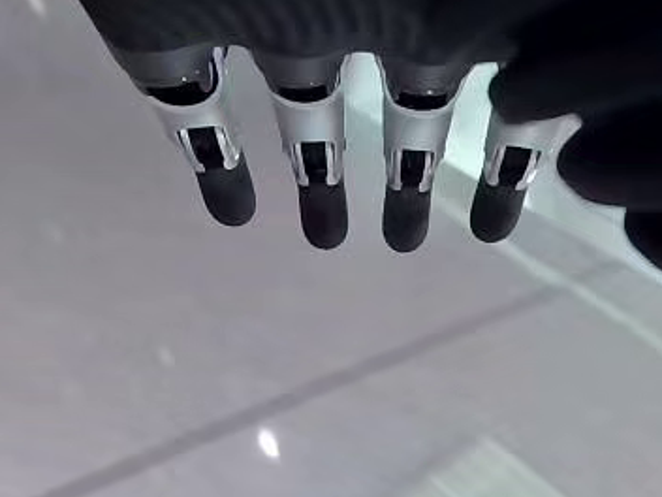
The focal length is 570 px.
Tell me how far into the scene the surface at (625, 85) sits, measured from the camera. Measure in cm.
The camera is separated from the surface at (625, 85) by 4.8 centimetres.
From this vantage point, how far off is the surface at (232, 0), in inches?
The surface at (232, 0) lies at roughly 2.6 inches from the camera.
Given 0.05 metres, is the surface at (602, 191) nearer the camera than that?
no
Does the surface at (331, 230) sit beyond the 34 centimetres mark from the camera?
no
